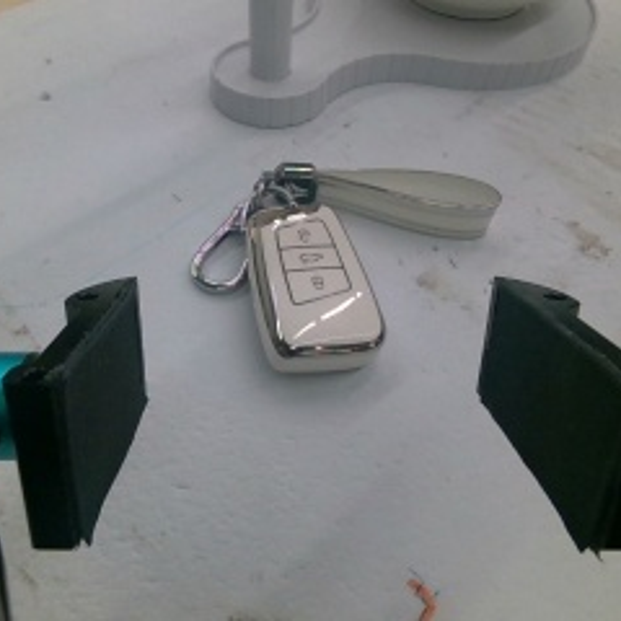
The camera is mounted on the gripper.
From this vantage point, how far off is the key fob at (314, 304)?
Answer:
The camera is 0.184 metres from the key fob at (314, 304).
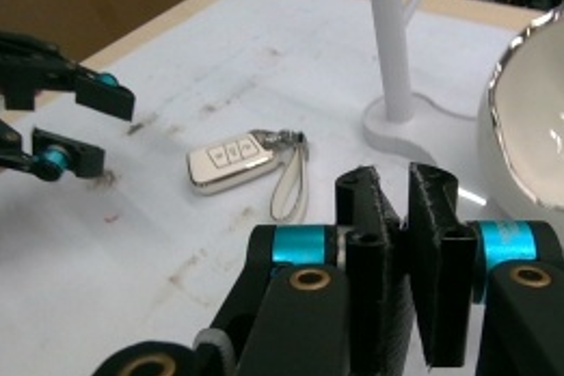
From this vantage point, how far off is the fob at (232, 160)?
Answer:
The camera is 0.352 metres from the fob at (232, 160).
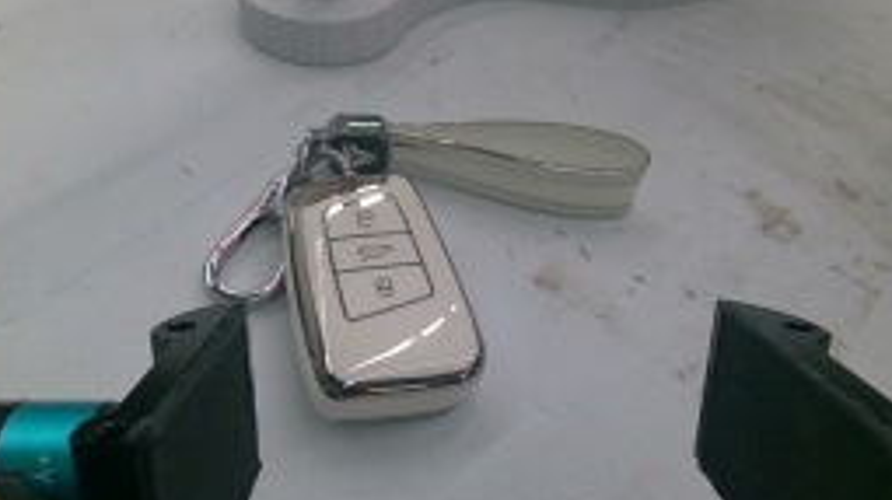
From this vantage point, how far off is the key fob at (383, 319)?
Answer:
The camera is 0.170 metres from the key fob at (383, 319).
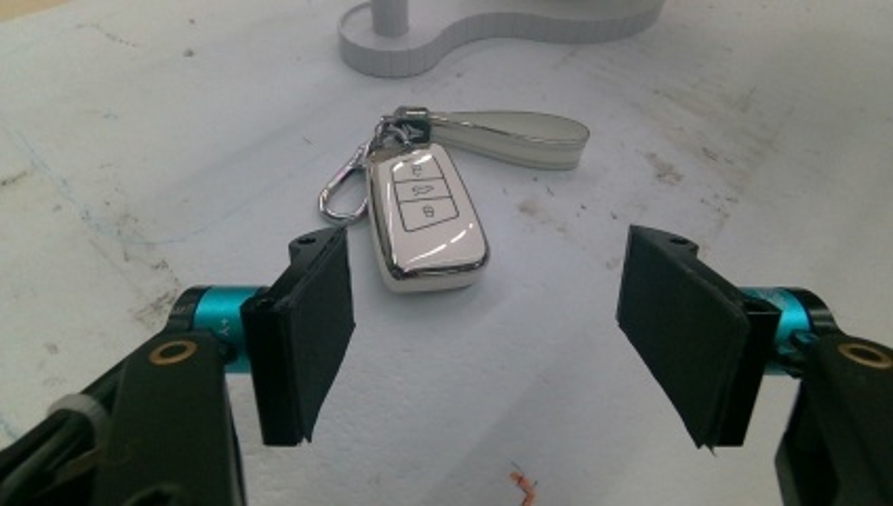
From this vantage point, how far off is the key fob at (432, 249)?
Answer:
The camera is 0.164 metres from the key fob at (432, 249).
